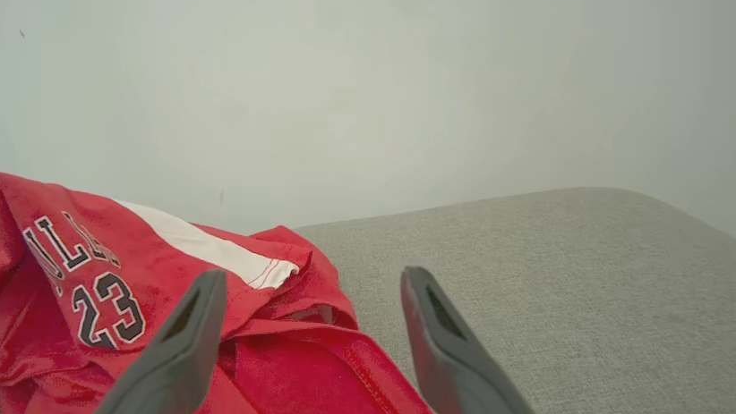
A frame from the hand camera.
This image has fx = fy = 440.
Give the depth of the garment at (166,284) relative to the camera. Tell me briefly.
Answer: Looks like 20.4 cm.
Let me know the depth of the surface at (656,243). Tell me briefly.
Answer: Maybe 36.1 cm.
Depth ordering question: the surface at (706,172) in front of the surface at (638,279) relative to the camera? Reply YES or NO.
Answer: NO
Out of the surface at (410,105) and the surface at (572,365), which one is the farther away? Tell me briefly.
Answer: The surface at (410,105) is further away.
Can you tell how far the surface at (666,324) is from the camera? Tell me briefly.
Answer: Roughly 26.8 cm.
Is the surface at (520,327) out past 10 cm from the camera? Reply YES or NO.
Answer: YES
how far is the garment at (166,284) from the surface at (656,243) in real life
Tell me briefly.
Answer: Just about 35.8 cm.
